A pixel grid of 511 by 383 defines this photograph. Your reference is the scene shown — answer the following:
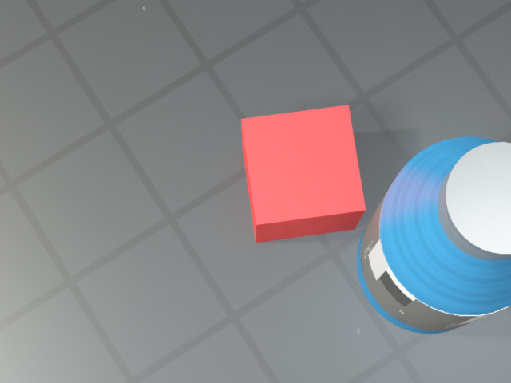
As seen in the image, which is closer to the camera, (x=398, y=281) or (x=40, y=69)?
(x=398, y=281)

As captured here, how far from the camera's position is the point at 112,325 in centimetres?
38.1

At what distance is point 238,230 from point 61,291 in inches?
2.76

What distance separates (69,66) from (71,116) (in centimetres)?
2.0

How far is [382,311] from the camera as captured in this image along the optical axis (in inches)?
14.71

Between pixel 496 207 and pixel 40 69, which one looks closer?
pixel 496 207

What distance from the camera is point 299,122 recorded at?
358mm

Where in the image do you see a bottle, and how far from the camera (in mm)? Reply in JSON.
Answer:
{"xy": [441, 238], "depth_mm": 284}

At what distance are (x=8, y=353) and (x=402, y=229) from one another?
16.4 cm

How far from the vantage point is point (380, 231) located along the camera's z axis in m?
0.31

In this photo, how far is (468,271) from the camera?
286 mm

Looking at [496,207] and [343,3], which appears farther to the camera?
[343,3]

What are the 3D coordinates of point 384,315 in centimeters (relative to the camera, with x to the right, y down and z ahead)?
(4.7, 4.6, 37.7)

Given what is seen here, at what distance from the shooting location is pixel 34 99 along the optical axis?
0.40m

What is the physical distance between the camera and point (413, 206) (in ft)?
0.96

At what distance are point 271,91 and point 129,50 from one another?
0.191ft

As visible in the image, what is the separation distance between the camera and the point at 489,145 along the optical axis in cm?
27.2

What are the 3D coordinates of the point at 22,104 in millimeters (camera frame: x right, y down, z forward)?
(-91, -34, 399)
